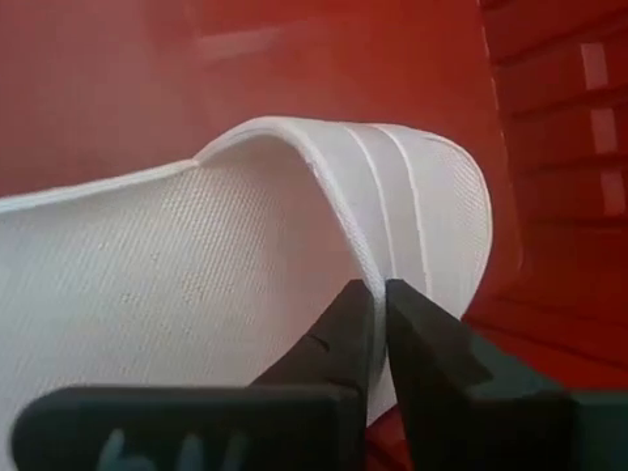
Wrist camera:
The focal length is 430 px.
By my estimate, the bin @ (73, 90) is 161 mm from the camera.
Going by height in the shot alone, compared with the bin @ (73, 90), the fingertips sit lower.
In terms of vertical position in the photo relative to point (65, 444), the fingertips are further up.
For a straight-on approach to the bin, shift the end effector 109 mm to the left and 51 mm up.
